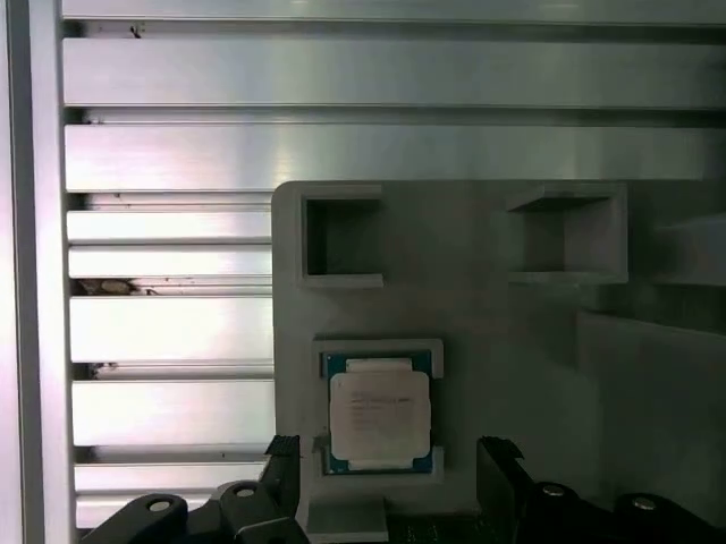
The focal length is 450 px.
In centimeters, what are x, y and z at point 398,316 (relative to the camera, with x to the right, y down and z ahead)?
(1.6, 1.8, 20.6)

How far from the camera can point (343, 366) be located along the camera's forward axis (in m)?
0.194

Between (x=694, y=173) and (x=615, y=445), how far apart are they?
0.136 meters

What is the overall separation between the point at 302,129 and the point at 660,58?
0.174 metres

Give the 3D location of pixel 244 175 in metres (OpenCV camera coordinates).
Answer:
(-0.055, -0.048, 0.208)

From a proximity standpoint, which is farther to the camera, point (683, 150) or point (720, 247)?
point (683, 150)

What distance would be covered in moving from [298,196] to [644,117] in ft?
0.567

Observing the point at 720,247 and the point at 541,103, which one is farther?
the point at 541,103

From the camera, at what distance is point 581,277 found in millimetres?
170

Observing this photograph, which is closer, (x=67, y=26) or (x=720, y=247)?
(x=720, y=247)

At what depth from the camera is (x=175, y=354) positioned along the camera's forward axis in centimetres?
21.1

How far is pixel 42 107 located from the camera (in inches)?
8.05

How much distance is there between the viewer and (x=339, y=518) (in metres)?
0.195

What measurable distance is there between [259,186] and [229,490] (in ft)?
0.465

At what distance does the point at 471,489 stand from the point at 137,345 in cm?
17.1

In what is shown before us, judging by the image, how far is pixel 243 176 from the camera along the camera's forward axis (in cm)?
20.8

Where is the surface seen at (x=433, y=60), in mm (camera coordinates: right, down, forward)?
(33, -102, 209)

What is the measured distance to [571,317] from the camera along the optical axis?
209mm

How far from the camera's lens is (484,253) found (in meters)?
0.206

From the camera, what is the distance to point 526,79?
0.210 metres

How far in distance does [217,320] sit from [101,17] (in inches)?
5.88
